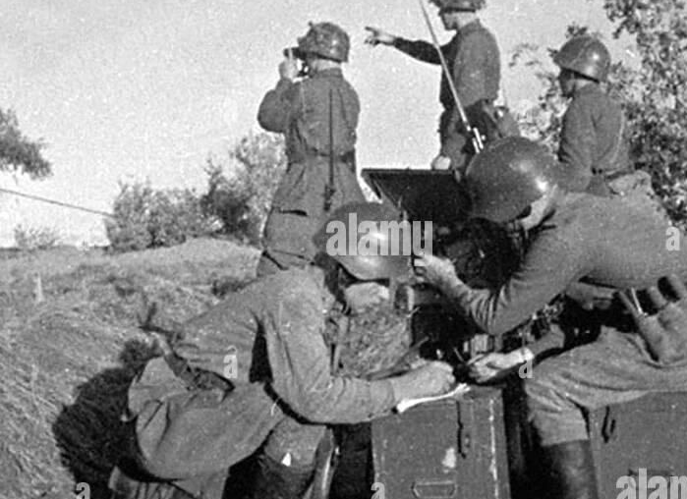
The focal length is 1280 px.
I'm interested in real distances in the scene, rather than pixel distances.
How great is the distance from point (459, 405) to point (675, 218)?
2907 millimetres

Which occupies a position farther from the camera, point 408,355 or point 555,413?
point 408,355

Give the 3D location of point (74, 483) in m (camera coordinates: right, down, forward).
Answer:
(-1.45, 1.26, 6.88)

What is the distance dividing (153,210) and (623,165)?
12.0 m

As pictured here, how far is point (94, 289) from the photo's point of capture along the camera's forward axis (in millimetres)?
10486

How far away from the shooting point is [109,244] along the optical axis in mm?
18110

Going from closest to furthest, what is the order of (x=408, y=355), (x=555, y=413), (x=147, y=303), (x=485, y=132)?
(x=555, y=413) < (x=408, y=355) < (x=485, y=132) < (x=147, y=303)

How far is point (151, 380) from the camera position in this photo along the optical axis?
5.75m

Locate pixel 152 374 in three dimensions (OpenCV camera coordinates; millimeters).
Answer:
(-860, 566, 5774)

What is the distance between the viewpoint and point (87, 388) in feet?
25.9

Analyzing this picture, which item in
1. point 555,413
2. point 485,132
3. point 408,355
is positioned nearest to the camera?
point 555,413

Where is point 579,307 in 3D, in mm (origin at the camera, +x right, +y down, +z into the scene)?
(1049, 260, 5647)

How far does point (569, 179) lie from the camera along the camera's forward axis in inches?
267

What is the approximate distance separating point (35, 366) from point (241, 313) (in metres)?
2.81

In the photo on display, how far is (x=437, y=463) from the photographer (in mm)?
5195

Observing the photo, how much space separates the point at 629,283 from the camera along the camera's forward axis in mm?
5268

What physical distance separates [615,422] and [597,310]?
53 centimetres

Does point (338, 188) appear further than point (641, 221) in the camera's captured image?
Yes

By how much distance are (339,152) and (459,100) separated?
106 cm

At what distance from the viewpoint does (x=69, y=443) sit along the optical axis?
732 centimetres

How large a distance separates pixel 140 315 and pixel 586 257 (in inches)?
207

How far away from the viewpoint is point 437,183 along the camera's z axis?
6.65 metres
